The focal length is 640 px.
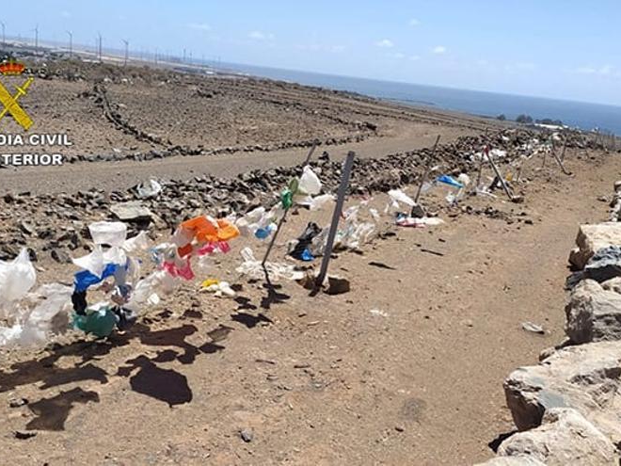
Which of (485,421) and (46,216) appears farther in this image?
(46,216)

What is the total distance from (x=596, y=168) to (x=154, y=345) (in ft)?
78.3

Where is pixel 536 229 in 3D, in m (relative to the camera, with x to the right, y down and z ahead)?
(4.36, -0.07, 12.46)

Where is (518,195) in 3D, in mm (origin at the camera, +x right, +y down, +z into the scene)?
(5221, -945, 16199)

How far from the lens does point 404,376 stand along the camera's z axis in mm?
5513

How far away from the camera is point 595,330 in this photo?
17.3 ft

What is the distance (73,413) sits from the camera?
4.22 meters

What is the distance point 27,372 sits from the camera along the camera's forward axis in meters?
4.73

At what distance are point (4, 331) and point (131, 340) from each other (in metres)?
1.28

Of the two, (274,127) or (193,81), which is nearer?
(274,127)

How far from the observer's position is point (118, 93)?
30.5m

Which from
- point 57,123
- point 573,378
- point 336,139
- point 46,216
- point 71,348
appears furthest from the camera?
point 336,139

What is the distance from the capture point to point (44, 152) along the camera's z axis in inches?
596

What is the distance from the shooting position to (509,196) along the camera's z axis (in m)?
15.6

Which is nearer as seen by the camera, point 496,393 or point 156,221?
point 496,393

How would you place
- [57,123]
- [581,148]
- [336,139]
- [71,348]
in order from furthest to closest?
[581,148] > [336,139] > [57,123] > [71,348]

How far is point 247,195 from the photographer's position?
483 inches

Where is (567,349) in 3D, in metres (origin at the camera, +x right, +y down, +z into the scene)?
(1.96, 0.89, 4.93)

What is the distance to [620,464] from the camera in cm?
348

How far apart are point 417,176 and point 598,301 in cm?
1173

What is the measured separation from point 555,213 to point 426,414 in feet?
36.2

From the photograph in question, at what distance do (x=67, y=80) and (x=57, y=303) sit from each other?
33141mm

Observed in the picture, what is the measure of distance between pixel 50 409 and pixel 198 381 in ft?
3.66
